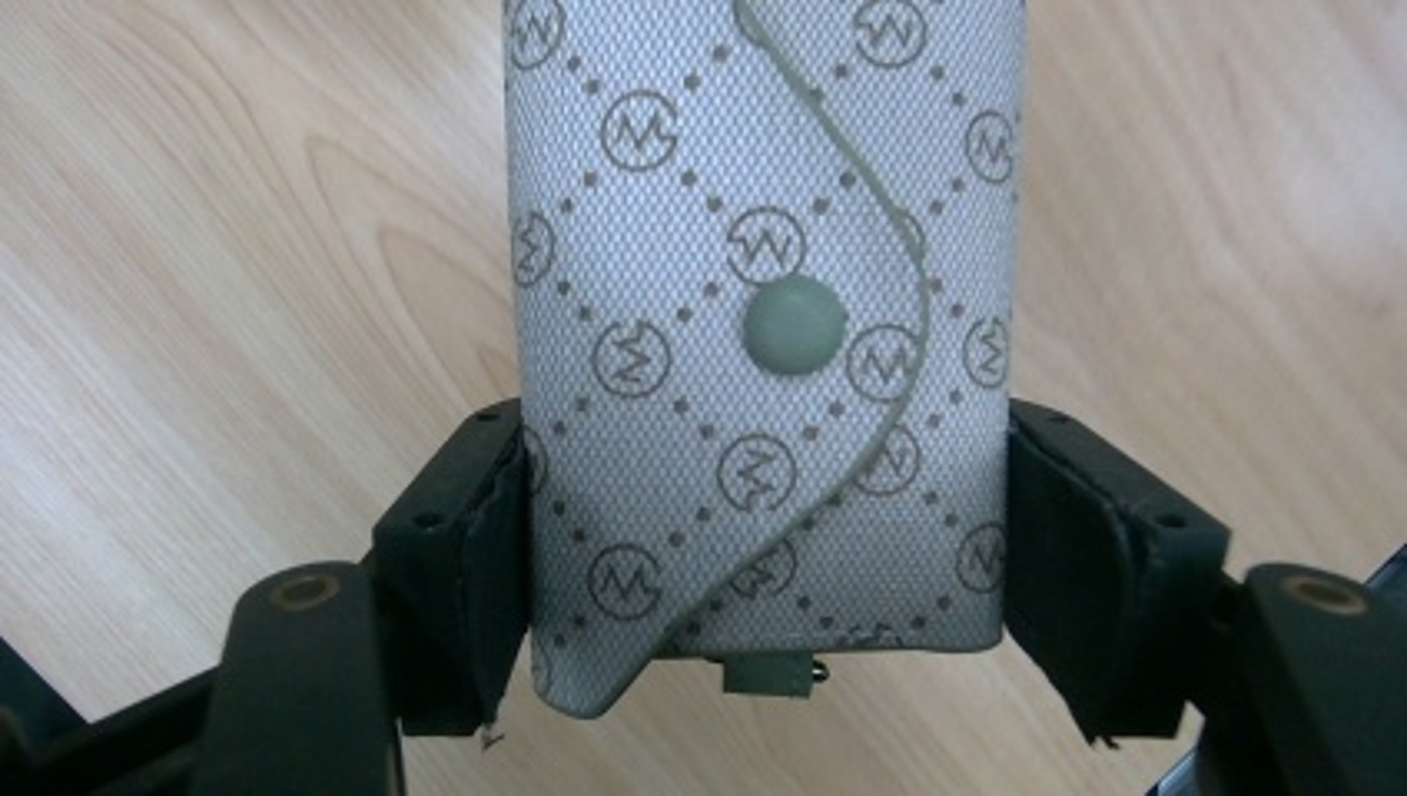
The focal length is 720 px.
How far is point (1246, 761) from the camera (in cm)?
6.0
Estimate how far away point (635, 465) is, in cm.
8.1
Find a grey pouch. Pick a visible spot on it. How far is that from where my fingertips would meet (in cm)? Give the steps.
Where the fingertips would meet: at (759, 439), depth ≈ 11.2 cm
Grey pouch: at (764, 300), depth ≈ 7.7 cm
Forward = object depth - fingertip depth = 7.7 - 11.2 = -3.5 cm
Right of the fingertips ≈ -0.2 cm
Down from the fingertips ≈ -1.7 cm
Straight-line distance = sqrt(forward^2 + right^2 + down^2) = sqrt((-3.5)^2 + (-0.2)^2 + (-1.7)^2) = 3.9 cm
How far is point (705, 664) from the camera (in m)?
0.199
